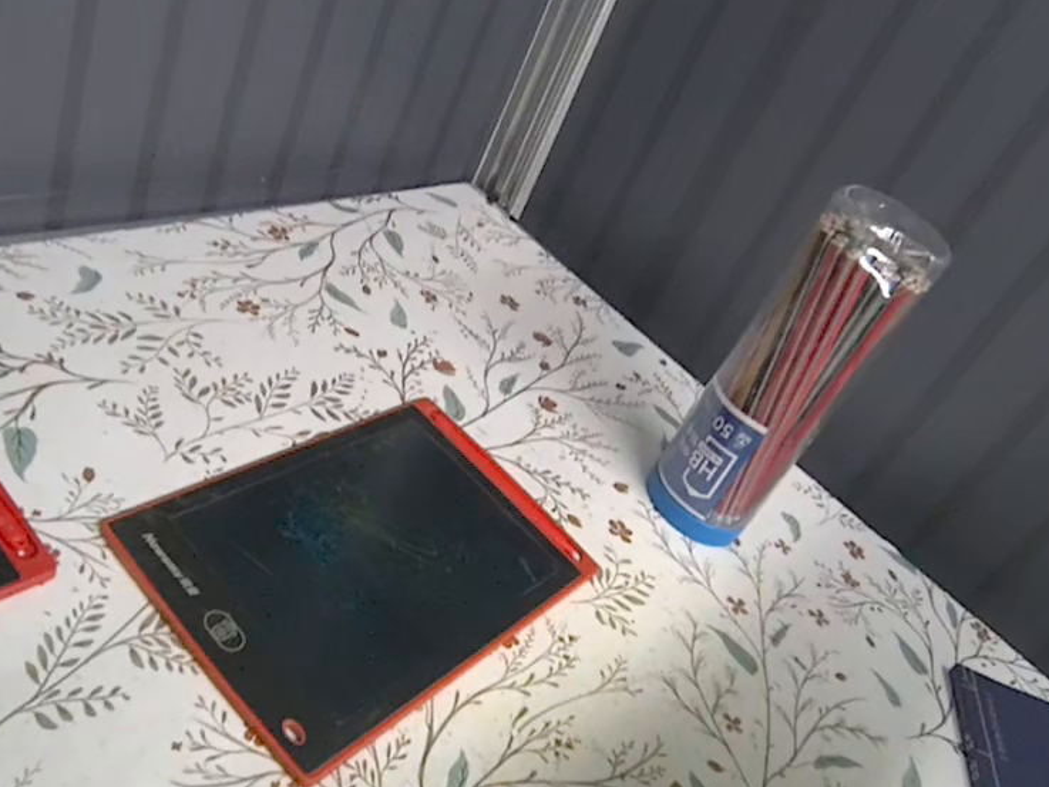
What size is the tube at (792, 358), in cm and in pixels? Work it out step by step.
Actual size ≈ 20.9 cm
Edges: (669, 519), (908, 207)
Apparent size = √((908 − 669)² + (519 − 207)²) = 393 px
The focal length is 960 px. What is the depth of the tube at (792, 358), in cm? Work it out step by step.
Depth = focal length × actual size / apparent size = 960 × 20.9 / 393 = 51.1 cm
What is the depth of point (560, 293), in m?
0.75
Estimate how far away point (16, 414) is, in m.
0.45
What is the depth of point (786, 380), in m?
0.53
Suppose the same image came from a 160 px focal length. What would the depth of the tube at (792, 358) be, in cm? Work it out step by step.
Depth = focal length × actual size / apparent size = 160 × 20.9 / 393 = 8.5 cm
